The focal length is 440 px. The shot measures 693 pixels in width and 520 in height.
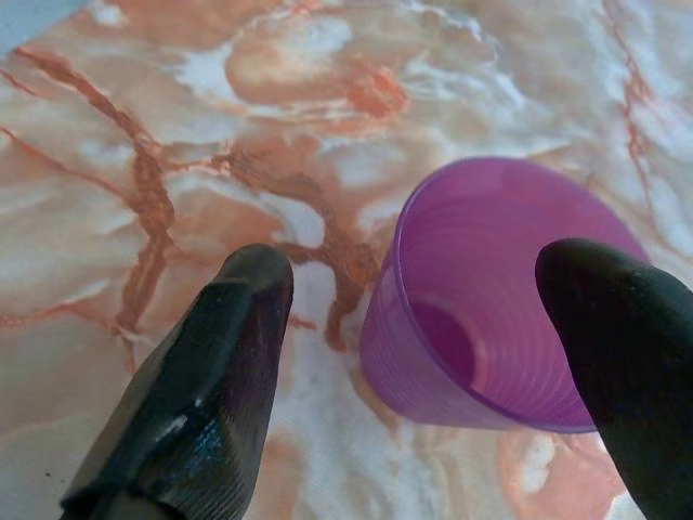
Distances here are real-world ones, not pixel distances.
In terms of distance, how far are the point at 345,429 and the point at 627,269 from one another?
0.12 meters

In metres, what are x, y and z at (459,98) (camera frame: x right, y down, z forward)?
(0.069, -0.098, 0.264)

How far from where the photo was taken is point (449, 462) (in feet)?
0.53

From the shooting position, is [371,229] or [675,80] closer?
[371,229]

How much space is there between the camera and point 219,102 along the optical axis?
0.22 meters

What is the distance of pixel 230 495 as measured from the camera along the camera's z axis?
6.3 cm

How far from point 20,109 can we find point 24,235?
2.71 inches

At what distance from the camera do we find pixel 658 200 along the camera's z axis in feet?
0.84

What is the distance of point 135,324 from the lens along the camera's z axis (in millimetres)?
163

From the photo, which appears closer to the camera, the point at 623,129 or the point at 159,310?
the point at 159,310

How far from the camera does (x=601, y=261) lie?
8.0 cm

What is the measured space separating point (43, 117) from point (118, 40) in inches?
2.49

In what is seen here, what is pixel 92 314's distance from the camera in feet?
0.53

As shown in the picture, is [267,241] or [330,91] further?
[330,91]

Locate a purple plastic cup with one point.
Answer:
(488, 304)

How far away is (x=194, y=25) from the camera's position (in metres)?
0.25

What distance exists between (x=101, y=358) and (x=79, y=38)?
17.5cm

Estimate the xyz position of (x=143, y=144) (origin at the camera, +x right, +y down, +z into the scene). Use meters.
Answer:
(-0.096, -0.053, 0.202)
